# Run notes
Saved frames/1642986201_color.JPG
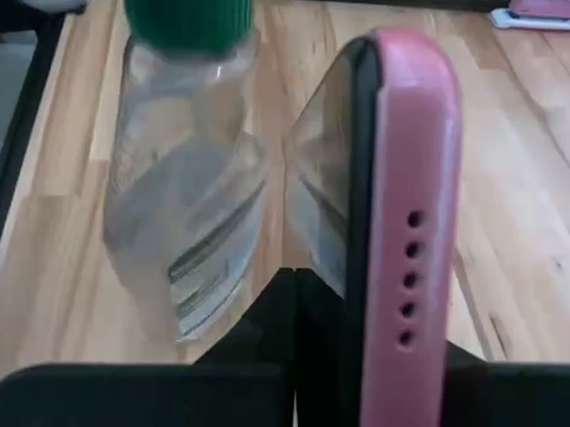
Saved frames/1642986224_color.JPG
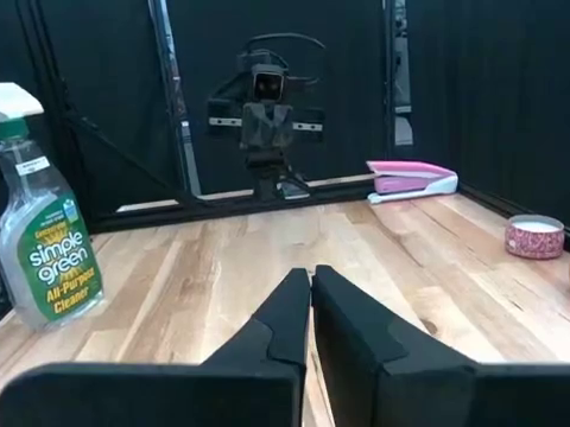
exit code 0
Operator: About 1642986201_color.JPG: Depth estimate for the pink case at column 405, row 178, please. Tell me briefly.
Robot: It's 4.8 cm away.
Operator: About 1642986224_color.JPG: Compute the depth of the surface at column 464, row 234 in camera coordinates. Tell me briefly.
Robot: Maybe 57.0 cm.
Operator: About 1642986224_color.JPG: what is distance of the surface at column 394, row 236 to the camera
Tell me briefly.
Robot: The camera is 58.6 cm from the surface at column 394, row 236.
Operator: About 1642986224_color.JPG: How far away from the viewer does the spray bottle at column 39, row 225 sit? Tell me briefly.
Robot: Looks like 41.5 cm.
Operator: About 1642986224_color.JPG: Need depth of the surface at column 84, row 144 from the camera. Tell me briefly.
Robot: Its depth is about 71.8 cm.
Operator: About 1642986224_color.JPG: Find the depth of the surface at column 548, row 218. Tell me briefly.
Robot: It's roughly 50.2 cm from the lens.
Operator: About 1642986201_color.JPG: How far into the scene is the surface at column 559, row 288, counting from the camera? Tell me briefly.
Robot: 33.7 cm or so.
